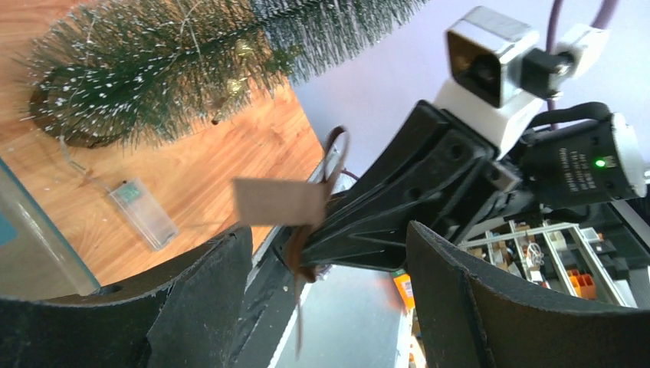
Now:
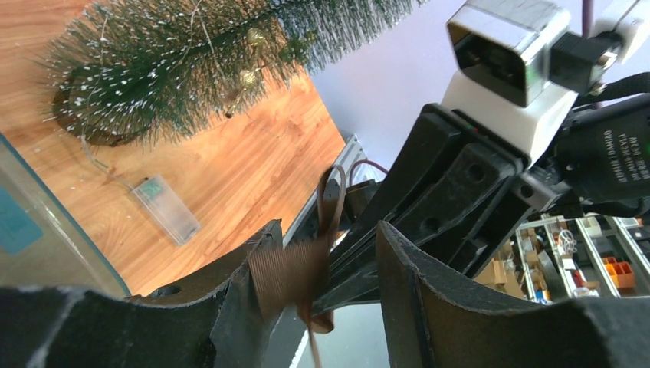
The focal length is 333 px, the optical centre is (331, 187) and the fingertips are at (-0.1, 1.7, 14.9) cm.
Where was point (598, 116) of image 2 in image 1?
[554, 136]
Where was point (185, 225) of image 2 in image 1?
[162, 230]
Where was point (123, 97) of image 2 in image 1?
[107, 100]
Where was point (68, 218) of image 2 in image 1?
[44, 219]
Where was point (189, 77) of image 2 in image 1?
[175, 83]
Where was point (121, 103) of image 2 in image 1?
[104, 105]
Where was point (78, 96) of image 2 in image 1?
[59, 96]
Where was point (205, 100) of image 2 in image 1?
[190, 106]
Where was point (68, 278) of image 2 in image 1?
[38, 282]
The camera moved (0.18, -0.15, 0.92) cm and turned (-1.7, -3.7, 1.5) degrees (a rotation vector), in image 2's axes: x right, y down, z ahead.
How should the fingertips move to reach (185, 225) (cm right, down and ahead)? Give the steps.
Match in image 1: (162, 230)
Lens distortion: small
Without the rotation = (162, 230) rotated by (1.7, 3.7, -1.5) degrees = (190, 223)
Parallax in x = 190 - 185 = 5 px, too small to triangulate
Estimated depth ≈ 36.5 cm
Right of the camera ≈ -16.1 cm
Down from the camera ≈ 4.3 cm
From the fingertips = (right, down, depth) - fingertips = (-16.1, 4.3, 36.5) - (-0.1, 1.7, 14.9) = (-16.0, 2.6, 21.6) cm
Would the fingertips close on that exact spot? no
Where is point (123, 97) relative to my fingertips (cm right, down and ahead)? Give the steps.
Match in image 1: (107, 100)
Lens distortion: small
Without the rotation = (107, 100) rotated by (1.7, 3.7, -1.5) degrees = (133, 99)
Parallax in x = 133 - 123 = 10 px
Pixels from centre = 133 - 331 = -198 px
Depth = (focal length * move right - pixels from centre * move ahead) / parallax = (333 * 0.18 - (-198) * 0.92) / 10 = (59.94 - (-182.16)) / 10 = 242.1 / 10 = 24.2 cm
Right of the camera ≈ -15.3 cm
Down from the camera ≈ -6.6 cm
From the fingertips = (right, down, depth) - fingertips = (-15.3, -6.6, 24.2) - (-0.1, 1.7, 14.9) = (-15.2, -8.3, 9.3) cm
Would the fingertips close on that exact spot? no
